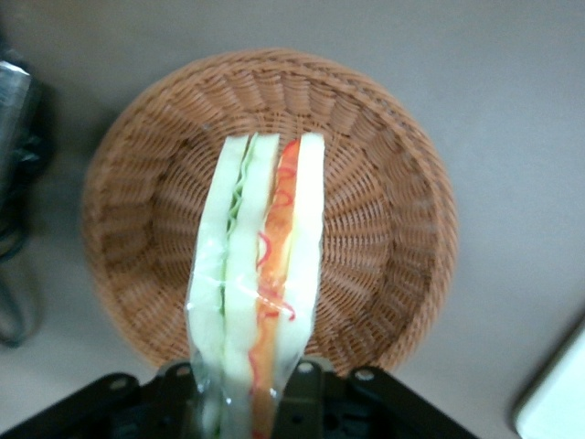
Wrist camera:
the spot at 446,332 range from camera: 349 mm
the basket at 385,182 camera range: 303 mm
